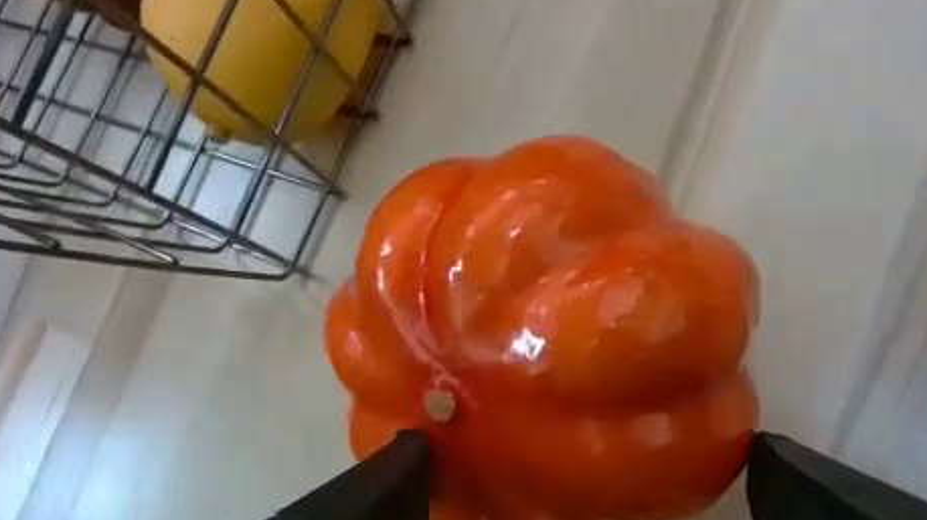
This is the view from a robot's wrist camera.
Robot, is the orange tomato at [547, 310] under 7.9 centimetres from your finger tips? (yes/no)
yes
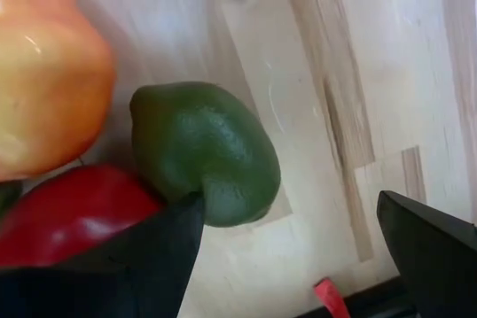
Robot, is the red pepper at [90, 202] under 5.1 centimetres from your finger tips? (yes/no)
no
